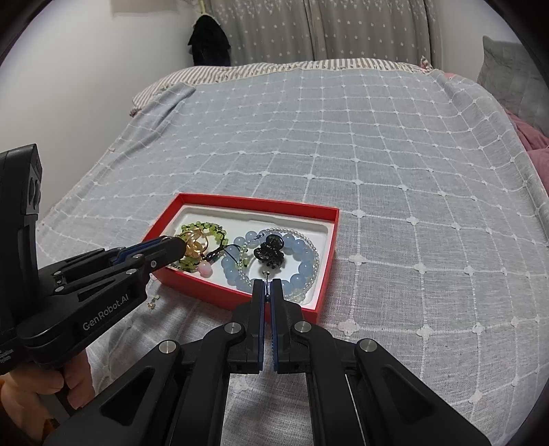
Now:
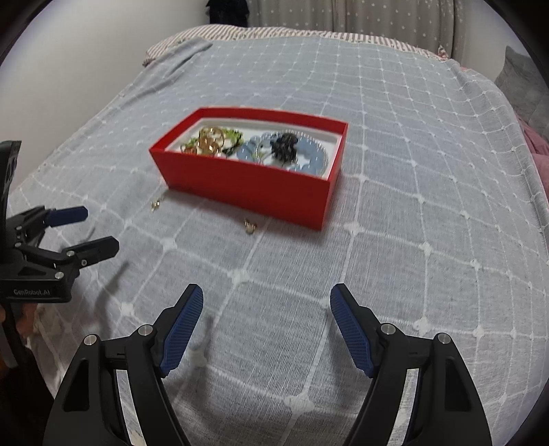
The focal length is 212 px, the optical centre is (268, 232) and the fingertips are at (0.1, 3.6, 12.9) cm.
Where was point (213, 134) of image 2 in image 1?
[197, 238]
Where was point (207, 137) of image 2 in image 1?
[191, 243]
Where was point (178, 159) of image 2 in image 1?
[169, 273]
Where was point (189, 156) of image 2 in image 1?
[179, 274]
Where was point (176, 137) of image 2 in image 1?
[162, 229]
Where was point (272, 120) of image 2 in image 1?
[256, 210]
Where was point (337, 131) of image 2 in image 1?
[328, 219]
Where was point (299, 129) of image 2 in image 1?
[285, 220]
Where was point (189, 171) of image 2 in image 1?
[178, 280]
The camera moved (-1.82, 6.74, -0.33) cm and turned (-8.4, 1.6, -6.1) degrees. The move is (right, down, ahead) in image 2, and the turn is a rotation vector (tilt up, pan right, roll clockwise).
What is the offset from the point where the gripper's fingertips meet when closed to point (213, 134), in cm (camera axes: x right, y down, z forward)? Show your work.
In image 1: (197, 238)
Lens distortion: too large to triangulate
Estimated depth: about 20.4 cm
Right of the camera: about -5.8 cm
Down from the camera: about -10.5 cm
Offset = (right, down, depth) - fingertips = (-5.8, -10.5, 20.4) - (0.1, 3.6, 12.9) = (-5.9, -14.1, 7.5) cm
Is that point where the fingertips would close? no
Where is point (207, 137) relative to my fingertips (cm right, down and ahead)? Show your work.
In image 1: (191, 243)
Lens distortion: too large to triangulate
Estimated depth: about 20.1 cm
Right of the camera: about -6.4 cm
Down from the camera: about -10.1 cm
Offset = (right, down, depth) - fingertips = (-6.4, -10.1, 20.1) - (0.1, 3.6, 12.9) = (-6.5, -13.7, 7.2) cm
Is that point where the fingertips would close? no
